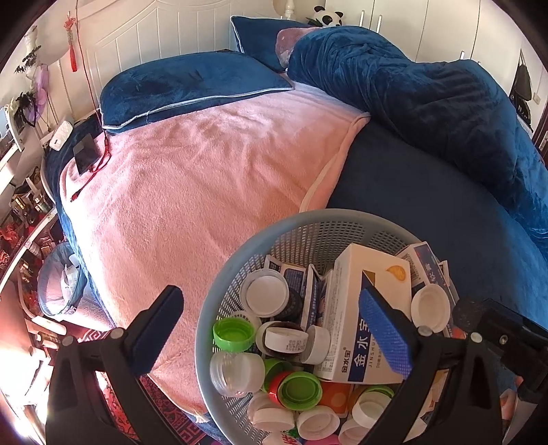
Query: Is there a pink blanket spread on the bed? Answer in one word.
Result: Yes
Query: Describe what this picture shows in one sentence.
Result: A black gripper is over a round basket of bottles and boxes, beside a bed with a pink blanket and dark blue bedding.
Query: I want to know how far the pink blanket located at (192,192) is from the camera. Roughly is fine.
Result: The camera is 31 cm from the pink blanket located at (192,192).
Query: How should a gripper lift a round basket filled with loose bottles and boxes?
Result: By the rim, keeping it level
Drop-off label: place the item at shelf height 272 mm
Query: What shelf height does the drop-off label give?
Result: 272 mm
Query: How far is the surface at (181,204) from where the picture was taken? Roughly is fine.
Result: I'd say 30 cm.
